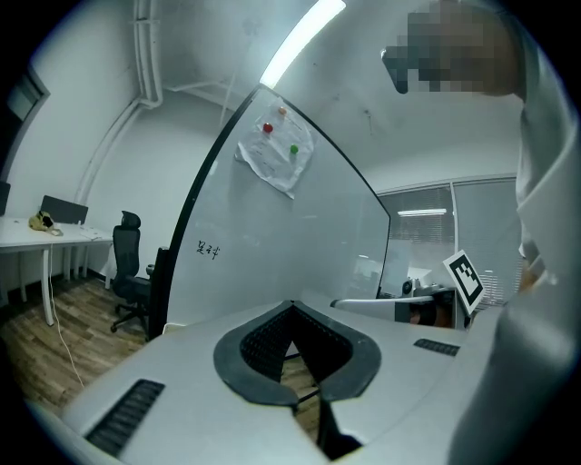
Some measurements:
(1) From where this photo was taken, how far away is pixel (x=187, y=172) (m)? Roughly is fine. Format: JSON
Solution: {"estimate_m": 1.6}
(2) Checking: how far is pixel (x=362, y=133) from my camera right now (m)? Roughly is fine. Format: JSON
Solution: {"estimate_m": 2.0}
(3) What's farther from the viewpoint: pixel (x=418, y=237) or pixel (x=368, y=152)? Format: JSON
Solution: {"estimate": "pixel (x=368, y=152)"}
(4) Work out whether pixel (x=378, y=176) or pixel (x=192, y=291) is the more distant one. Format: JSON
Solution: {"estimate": "pixel (x=378, y=176)"}
